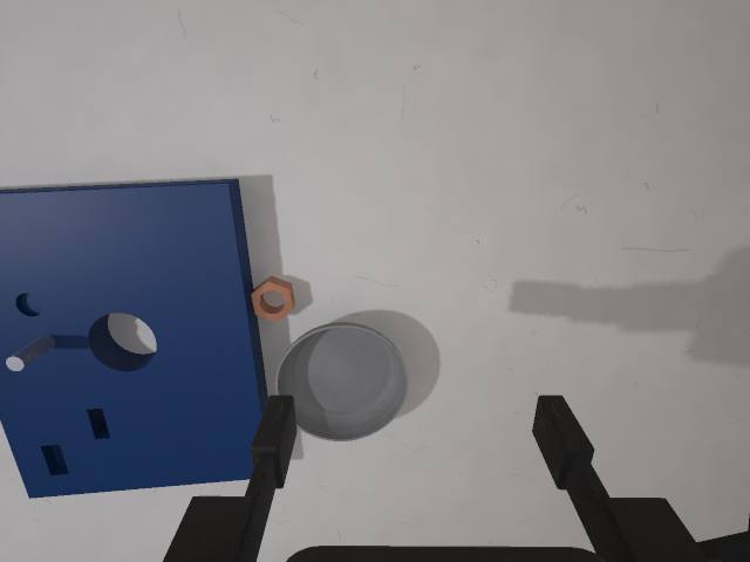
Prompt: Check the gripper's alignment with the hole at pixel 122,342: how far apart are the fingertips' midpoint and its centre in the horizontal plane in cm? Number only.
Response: 13

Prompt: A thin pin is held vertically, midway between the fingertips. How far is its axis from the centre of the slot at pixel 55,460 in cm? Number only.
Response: 19

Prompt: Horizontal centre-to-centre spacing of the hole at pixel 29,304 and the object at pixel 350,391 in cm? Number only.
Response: 15

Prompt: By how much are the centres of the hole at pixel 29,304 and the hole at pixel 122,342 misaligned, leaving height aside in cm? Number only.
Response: 4

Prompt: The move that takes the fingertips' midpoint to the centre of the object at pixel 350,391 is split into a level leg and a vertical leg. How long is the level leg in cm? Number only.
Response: 5

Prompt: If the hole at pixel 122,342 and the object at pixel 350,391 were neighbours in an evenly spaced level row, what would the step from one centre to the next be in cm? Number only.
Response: 11

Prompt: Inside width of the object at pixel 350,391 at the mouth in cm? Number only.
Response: 7

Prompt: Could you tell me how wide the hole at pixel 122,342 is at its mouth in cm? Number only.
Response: 3

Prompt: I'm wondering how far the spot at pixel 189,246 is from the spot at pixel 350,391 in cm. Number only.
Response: 12

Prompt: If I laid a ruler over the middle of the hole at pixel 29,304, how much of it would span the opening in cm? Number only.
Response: 1

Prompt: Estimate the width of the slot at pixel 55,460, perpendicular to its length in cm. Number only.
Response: 1

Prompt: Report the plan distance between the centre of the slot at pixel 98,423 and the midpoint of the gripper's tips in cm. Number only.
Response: 16

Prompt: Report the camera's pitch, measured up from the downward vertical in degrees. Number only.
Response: 19

